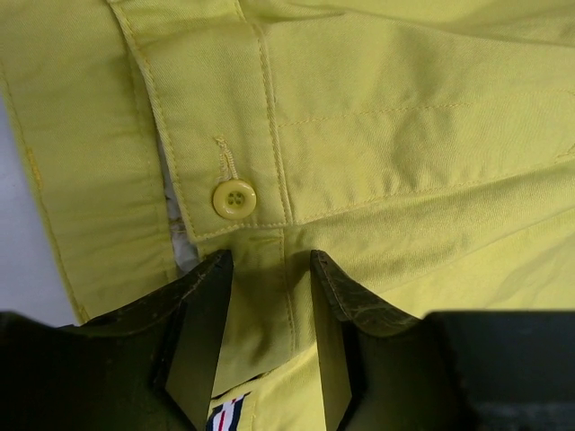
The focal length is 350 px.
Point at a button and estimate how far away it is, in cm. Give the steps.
Location: (234, 195)
Edges: (213, 199), (256, 199)
Apparent size = 256 − 213 = 43 px
Physical size ≈ 1.5 cm
Distance from the camera = focal length × physical size ÷ apparent size = 350 × 1.5 ÷ 43 = 12.2 cm
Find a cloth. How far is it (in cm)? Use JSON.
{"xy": [398, 134], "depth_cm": 14.4}
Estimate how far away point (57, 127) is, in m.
0.11
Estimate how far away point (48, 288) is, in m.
0.12
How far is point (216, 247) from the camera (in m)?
0.14
